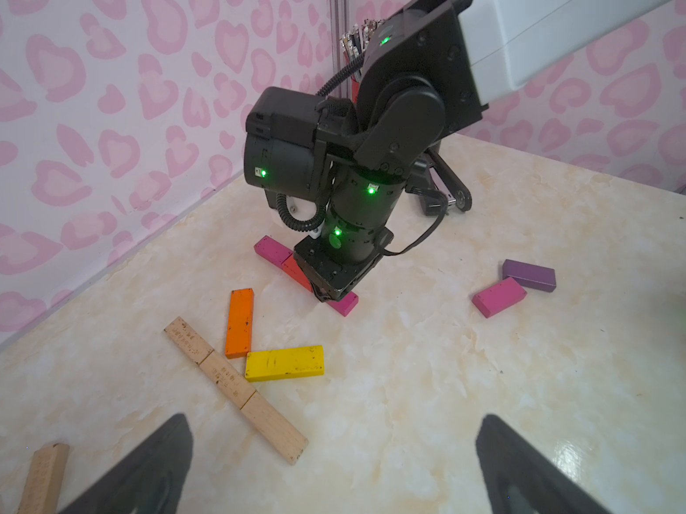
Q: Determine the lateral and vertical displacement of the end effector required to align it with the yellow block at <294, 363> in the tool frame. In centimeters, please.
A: Left by 4.5 centimeters, then down by 16.5 centimeters.
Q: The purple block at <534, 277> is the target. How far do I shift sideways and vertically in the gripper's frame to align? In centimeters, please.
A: Right by 26.3 centimeters, then down by 10.3 centimeters.
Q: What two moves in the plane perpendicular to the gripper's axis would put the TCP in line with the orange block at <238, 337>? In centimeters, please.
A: Left by 11.8 centimeters, then down by 15.7 centimeters.
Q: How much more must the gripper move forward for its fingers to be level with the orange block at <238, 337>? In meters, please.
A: 0.226 meters.
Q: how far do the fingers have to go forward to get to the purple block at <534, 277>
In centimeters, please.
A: 27.3 centimeters.
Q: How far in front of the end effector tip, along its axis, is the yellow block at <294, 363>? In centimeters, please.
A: 19.3 centimeters.
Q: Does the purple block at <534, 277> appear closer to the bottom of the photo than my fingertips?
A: No.
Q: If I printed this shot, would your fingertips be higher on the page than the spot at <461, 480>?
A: Yes.
